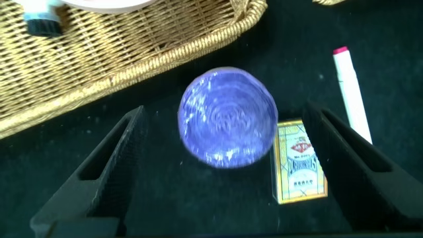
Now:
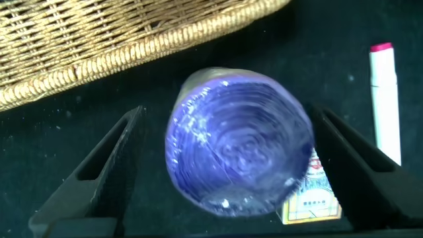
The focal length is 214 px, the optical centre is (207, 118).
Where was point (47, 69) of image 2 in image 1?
[81, 84]
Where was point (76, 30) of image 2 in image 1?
[104, 54]
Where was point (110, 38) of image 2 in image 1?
[129, 58]
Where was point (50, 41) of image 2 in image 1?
[84, 63]
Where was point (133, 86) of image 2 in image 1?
[147, 94]
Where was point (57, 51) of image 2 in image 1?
[90, 71]
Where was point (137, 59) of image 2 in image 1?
[154, 68]
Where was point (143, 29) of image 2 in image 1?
[153, 50]
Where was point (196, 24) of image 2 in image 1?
[194, 42]
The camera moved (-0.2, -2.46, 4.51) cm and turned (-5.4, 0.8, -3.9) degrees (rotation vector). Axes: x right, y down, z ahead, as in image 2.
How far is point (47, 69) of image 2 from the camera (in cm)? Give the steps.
Same point in image 1: (81, 84)
Lens distortion: small
Corrected for the turn = (81, 84) rotated by (5.4, -0.8, 3.9) degrees = (78, 54)
Shift in x = 78 - 47 = 31 px
Pixels from centre = 78 - 207 = -129 px
Depth = (focal length * move right - pixels from centre * move ahead) / shift = (214 * (-0.2) - (-129) * 4.51) / 31 = (-42.8 - (-581.79)) / 31 = 538.99 / 31 = 17.4 cm
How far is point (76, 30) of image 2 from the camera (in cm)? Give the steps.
Same point in image 1: (104, 54)
Lens distortion: small
Corrected for the turn = (104, 54) rotated by (5.4, -0.8, 3.9) degrees = (102, 23)
Shift in x = 102 - 76 = 26 px
Pixels from centre = 102 - 207 = -105 px
Depth = (focal length * move right - pixels from centre * move ahead) / shift = (214 * (-0.2) - (-105) * 4.51) / 26 = (-42.8 - (-473.55)) / 26 = 430.75 / 26 = 16.6 cm
